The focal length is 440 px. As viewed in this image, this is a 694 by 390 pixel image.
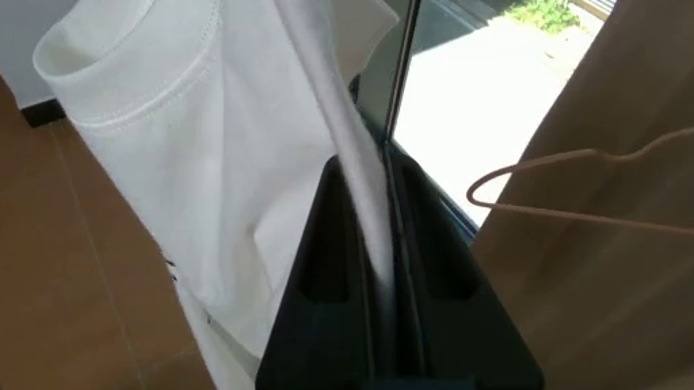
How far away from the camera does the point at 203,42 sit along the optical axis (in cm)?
16.2

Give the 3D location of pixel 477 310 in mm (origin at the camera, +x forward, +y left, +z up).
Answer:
(84, -25, -22)

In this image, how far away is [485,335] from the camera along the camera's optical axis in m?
0.079

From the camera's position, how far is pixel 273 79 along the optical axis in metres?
0.141

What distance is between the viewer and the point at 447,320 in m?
0.082

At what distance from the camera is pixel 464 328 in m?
0.081

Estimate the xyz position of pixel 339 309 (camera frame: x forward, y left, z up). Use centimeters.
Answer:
(8.4, 0.1, -2.2)

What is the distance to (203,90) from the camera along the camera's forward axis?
0.171 m

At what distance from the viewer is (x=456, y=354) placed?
76 mm

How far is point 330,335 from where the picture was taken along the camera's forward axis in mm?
79

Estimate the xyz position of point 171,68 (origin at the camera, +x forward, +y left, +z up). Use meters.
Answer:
(0.171, 0.070, 0.051)

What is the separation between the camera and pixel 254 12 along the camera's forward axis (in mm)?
136
